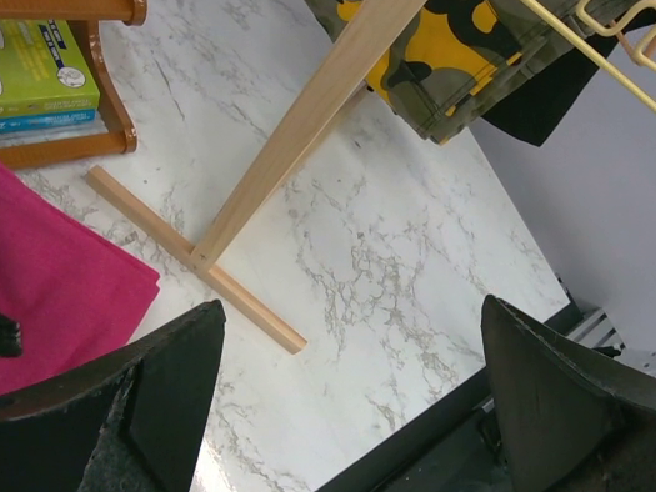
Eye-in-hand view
depth of the spot at (154, 214)
1: 77.8cm
2: 49.3cm
3: 122.8cm
4: 31.2cm
Answer: 2
What's the camera depth reading for the spot at (308, 346)?
1: 53.6cm
2: 116.0cm
3: 24.8cm
Answer: 1
Please give distance of the spot at (308, 346) from the spot at (266, 118).
1: 14.4cm
2: 30.4cm
3: 64.1cm
4: 135.1cm
Answer: 2
How far off is the spot at (341, 364) from whoever took this picture?
1: 142.0cm
2: 34.0cm
3: 54.7cm
4: 88.2cm
Answer: 3
Is the spot at (31, 282) at less than 19cm from the camera?
1: No
2: Yes
Answer: 1
Range to the spot at (471, 306)?
1: 127.9cm
2: 19.9cm
3: 37.0cm
4: 68.8cm
Answer: 4
From the camera, how far is the spot at (385, 226)?
1: 108.1cm
2: 67.0cm
3: 174.5cm
4: 41.5cm
Answer: 2
